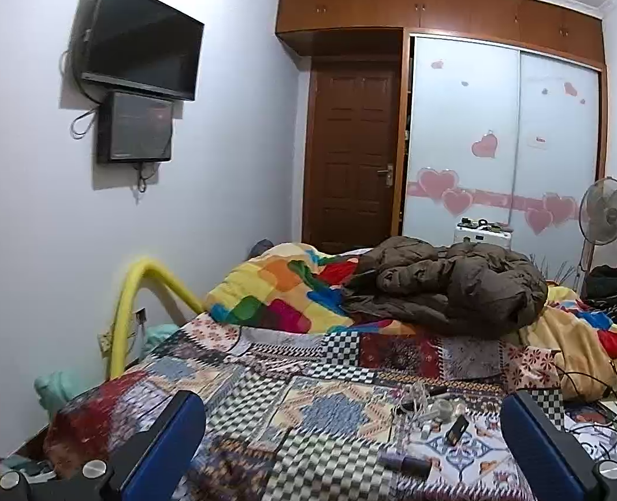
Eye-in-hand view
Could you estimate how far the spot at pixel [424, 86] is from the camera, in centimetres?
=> Around 222.0 centimetres.
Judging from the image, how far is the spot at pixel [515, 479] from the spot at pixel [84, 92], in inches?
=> Around 64.9 inches.
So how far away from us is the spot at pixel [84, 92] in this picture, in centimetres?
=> Around 104.8 centimetres.
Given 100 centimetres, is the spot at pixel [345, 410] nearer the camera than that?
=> Yes.
